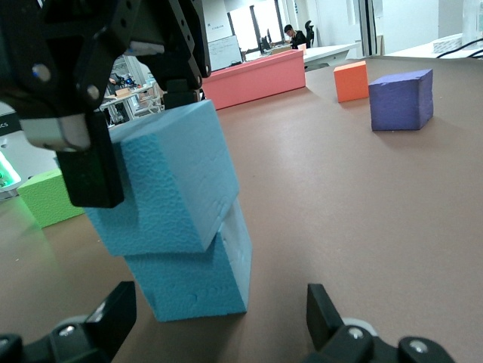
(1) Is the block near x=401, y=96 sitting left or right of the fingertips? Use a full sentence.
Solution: Measured against the claw, the block near x=401, y=96 lies right.
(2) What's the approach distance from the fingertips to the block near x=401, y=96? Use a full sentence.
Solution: The along-axis distance from the fingertips to the block near x=401, y=96 works out to 19.6 cm.
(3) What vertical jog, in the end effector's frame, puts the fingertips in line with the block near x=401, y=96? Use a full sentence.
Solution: The gripper's vertical error to the block near x=401, y=96, expressed in its own frame, is 14.0 cm up.
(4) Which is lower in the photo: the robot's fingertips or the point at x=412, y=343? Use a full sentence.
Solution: The point at x=412, y=343 is lower in the photo.
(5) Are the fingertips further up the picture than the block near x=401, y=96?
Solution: No.
